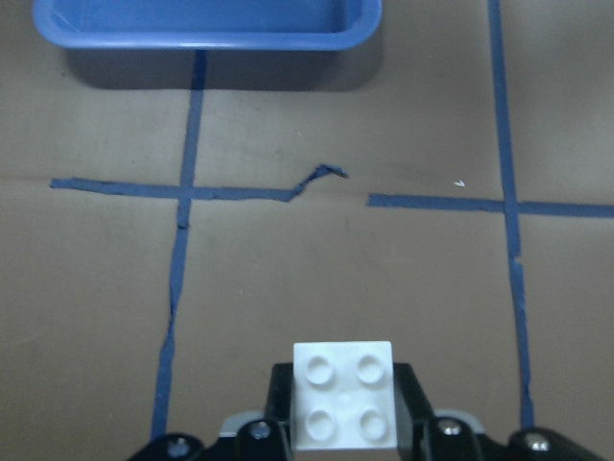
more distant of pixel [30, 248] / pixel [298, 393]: Pixel [30, 248].
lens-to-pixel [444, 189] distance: 32.8 centimeters.
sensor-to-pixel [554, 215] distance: 32.1 centimeters.
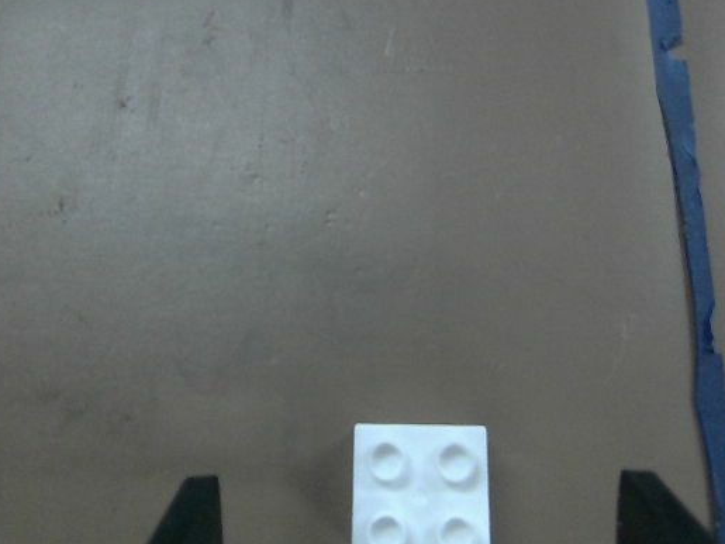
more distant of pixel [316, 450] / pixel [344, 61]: Pixel [344, 61].
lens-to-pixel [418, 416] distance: 17.7 centimeters.
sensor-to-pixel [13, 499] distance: 17.6 centimeters.
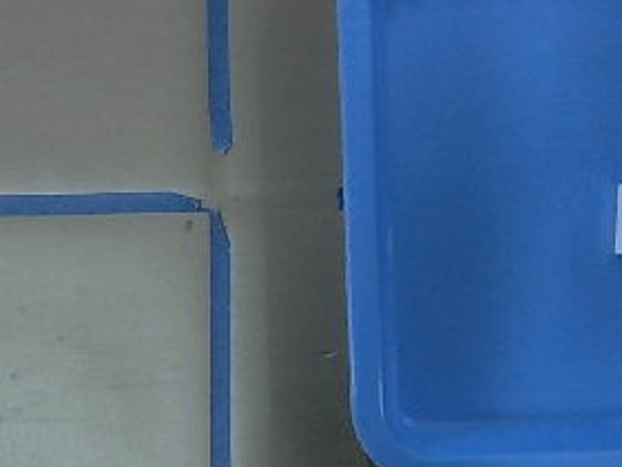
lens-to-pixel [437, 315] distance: 49.5 centimeters.
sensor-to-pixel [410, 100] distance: 49.6 centimeters.
